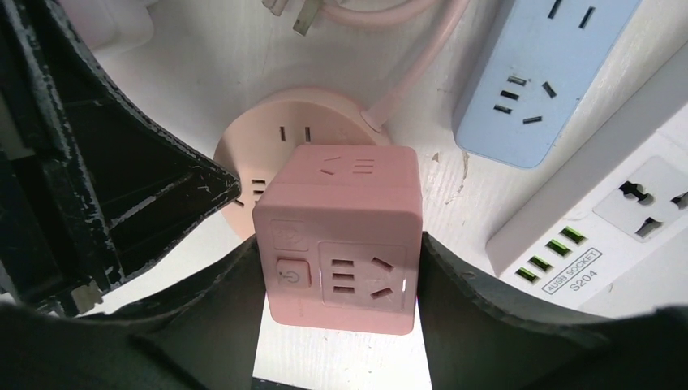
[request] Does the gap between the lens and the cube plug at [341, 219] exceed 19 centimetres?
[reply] no
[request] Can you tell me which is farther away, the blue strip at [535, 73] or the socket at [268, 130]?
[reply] the socket
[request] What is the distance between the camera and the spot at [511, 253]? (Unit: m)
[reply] about 0.189 metres
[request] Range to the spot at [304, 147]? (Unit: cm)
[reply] about 16.4 centimetres
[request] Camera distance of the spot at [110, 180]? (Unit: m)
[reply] about 0.122 metres
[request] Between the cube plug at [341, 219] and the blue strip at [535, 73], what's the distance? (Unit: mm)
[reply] about 104 millimetres
